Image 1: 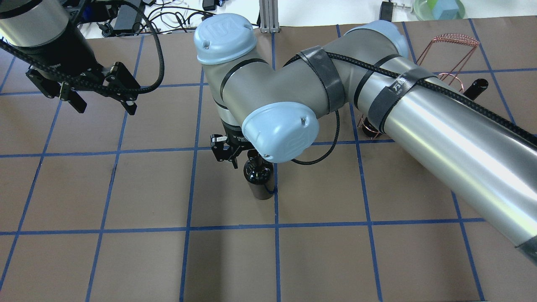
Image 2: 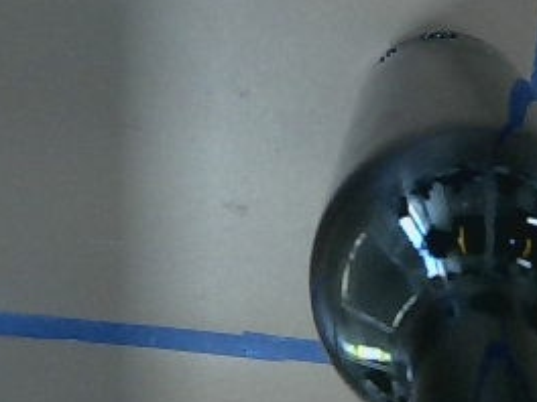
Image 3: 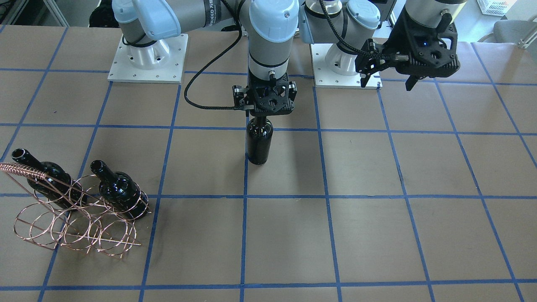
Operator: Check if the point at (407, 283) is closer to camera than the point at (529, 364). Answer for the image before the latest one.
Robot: no
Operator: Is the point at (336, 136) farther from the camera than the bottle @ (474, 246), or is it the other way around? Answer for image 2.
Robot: point at (336, 136)
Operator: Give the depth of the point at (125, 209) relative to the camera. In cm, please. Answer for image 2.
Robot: 37.6
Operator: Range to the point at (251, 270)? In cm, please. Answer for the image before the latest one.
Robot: 37.8
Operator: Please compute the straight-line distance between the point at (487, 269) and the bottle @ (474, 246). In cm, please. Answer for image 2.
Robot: 0.5
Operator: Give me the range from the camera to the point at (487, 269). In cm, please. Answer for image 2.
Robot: 17.9
